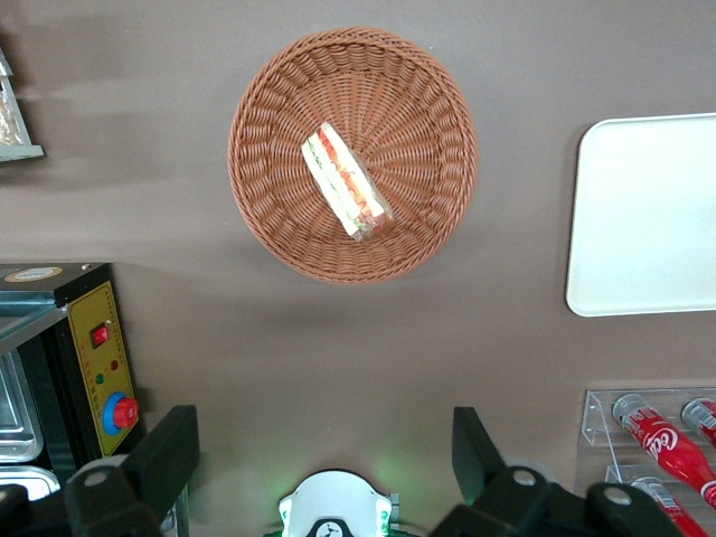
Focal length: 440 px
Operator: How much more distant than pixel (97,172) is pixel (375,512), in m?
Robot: 0.104
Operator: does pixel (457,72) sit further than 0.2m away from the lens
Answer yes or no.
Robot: Yes
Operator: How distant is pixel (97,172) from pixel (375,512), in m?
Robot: 0.636
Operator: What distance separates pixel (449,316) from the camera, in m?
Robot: 0.626
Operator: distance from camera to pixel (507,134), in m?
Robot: 0.547
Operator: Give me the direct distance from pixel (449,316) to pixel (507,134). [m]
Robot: 0.256
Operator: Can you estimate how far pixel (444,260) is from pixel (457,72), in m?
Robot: 0.238
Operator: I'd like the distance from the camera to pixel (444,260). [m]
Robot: 0.600
